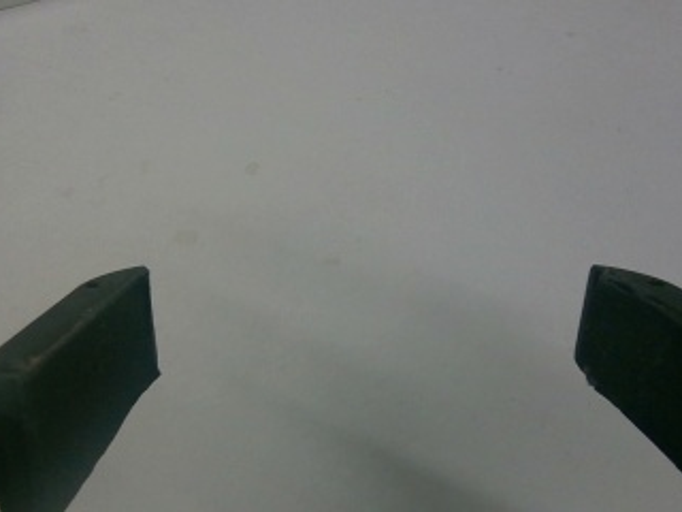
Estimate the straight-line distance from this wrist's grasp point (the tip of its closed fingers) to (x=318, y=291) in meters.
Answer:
0.05

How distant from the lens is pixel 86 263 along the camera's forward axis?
0.562 ft

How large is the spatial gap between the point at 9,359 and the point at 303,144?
16.2 centimetres

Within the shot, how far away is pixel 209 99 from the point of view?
223mm

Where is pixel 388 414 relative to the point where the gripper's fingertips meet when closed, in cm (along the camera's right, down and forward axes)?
(1.0, 4.2, 2.8)

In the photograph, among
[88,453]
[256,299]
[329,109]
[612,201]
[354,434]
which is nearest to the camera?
[88,453]

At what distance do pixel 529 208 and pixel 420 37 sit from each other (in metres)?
0.12

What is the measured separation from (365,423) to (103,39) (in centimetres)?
25.2

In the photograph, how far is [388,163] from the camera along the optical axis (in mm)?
198

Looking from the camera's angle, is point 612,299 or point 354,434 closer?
point 612,299

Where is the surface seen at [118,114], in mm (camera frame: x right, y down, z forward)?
(-108, -69, 218)

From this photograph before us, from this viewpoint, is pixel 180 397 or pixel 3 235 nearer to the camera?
pixel 180 397

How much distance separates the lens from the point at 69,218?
0.18 m

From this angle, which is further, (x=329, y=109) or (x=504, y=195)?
(x=329, y=109)

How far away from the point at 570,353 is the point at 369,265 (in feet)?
0.23

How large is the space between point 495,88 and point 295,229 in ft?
0.41

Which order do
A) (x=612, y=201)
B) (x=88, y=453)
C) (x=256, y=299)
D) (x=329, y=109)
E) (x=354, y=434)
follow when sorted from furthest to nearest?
1. (x=329, y=109)
2. (x=612, y=201)
3. (x=256, y=299)
4. (x=354, y=434)
5. (x=88, y=453)

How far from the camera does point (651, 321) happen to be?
76mm

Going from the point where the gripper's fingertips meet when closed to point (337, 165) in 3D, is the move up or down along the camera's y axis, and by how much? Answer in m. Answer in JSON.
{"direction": "up", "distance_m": 0.045}

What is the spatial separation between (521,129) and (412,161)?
0.05 m

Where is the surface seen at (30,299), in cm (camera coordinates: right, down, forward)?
(-11.3, 1.6, 16.2)

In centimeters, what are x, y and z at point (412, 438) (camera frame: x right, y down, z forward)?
(2.1, 5.4, 13.7)

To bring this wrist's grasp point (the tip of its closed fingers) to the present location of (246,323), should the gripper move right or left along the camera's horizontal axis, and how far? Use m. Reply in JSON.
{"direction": "left", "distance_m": 0.036}

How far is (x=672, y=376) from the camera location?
0.07 metres

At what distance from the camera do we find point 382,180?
0.19 m

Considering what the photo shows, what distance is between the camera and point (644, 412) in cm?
7.9

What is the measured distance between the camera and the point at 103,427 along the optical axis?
0.07 metres
